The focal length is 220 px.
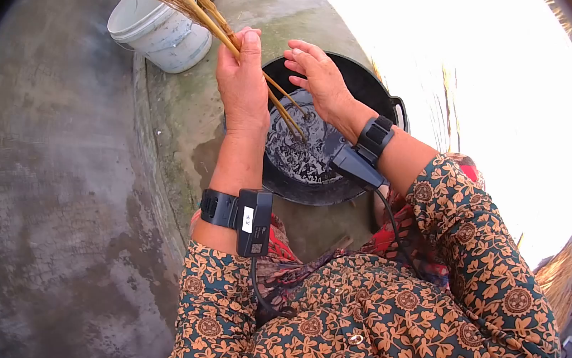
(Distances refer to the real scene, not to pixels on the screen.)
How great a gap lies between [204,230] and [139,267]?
50.5 centimetres

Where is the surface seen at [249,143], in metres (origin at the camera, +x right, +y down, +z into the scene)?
(-0.039, -0.037, 0.230)

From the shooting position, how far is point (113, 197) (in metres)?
0.52

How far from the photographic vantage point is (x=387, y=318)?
0.17 m

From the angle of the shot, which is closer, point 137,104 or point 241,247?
point 241,247

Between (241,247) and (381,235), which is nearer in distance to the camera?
(241,247)

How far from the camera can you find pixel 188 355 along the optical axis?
15.4cm

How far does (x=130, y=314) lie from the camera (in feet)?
1.29

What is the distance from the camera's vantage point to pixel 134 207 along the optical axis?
23.76 inches

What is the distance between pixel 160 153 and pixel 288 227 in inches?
22.06

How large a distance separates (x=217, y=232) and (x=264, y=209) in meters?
0.07

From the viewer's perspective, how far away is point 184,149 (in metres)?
0.77

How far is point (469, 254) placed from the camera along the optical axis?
0.16m

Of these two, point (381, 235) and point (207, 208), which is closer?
point (207, 208)

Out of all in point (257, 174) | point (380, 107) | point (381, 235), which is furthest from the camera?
point (380, 107)

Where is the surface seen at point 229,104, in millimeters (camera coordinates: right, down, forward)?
(-59, -81, 221)

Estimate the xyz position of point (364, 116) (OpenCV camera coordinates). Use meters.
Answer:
(0.100, -0.081, 0.263)

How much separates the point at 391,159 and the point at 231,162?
0.19 metres

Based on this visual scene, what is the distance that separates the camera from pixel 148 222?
0.65 meters

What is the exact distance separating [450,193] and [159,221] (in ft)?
2.75

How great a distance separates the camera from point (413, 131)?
71.2cm

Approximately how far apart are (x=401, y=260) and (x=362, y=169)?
20.6 centimetres

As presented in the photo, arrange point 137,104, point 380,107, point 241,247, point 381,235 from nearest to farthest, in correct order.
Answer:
point 241,247 < point 381,235 < point 380,107 < point 137,104
